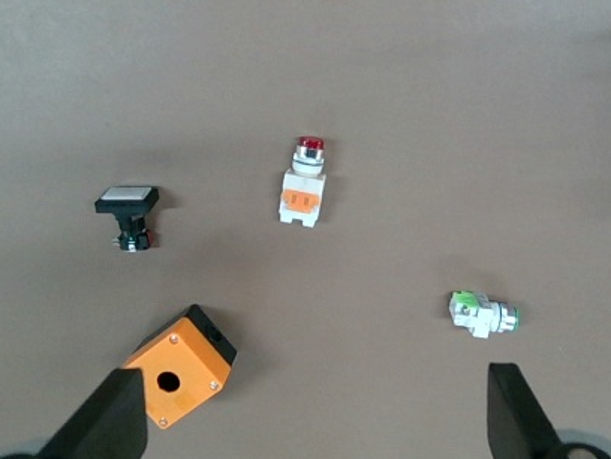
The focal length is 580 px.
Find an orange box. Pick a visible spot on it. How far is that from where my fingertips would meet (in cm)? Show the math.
Where the fingertips would meet: at (320, 379), depth: about 16.4 cm
Orange box: at (180, 366), depth: about 53.5 cm
Forward = object depth - fingertip depth = 53.5 - 16.4 = 37.1 cm
Right of the fingertips: about -15.3 cm
Down from the fingertips: about 12.9 cm
Distance = sqrt(forward^2 + right^2 + down^2) = sqrt(37.1^2 + (-15.3)^2 + 12.9^2) = 42.2 cm
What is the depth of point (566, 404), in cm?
60.3
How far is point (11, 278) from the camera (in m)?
0.587
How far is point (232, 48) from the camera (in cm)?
53.7
